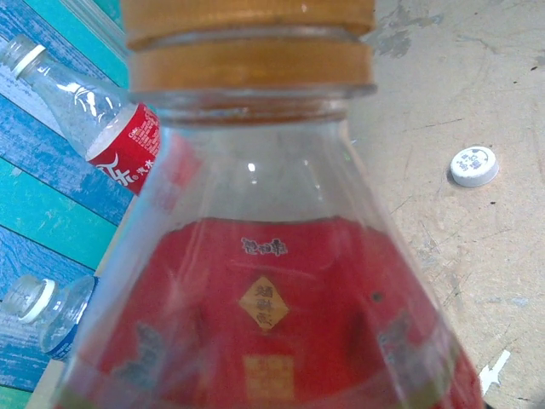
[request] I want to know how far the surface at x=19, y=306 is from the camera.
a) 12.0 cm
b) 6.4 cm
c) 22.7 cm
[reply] c
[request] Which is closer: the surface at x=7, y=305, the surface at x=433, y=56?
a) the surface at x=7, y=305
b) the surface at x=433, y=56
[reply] a
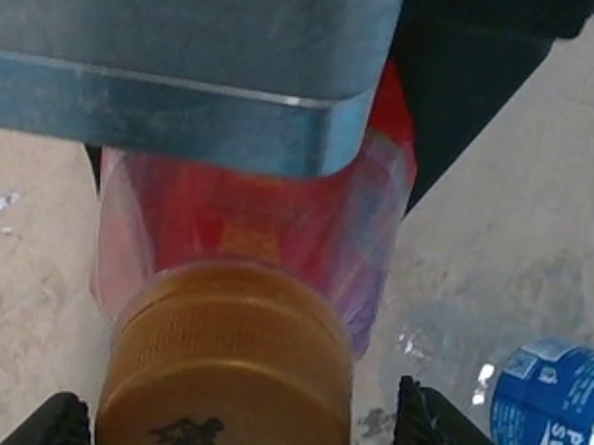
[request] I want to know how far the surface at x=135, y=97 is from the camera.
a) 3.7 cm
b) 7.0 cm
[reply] b
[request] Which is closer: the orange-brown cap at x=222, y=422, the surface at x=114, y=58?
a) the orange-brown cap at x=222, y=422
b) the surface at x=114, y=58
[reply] b
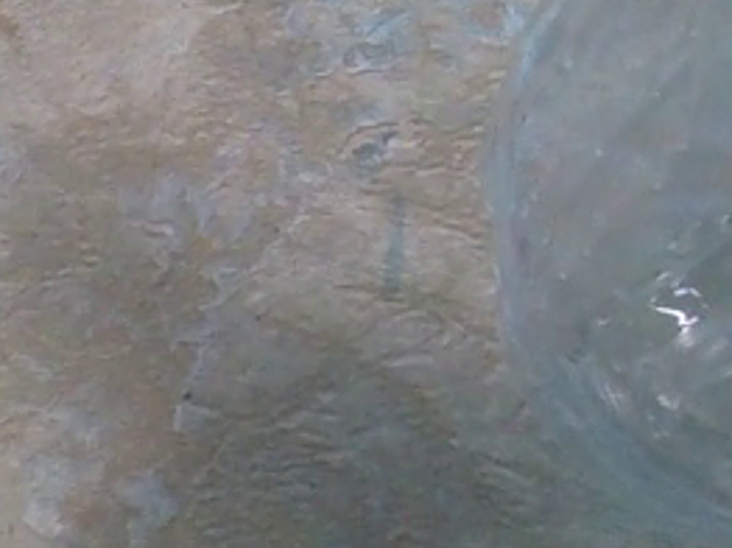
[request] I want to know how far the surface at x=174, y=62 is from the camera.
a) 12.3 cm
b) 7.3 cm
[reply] a
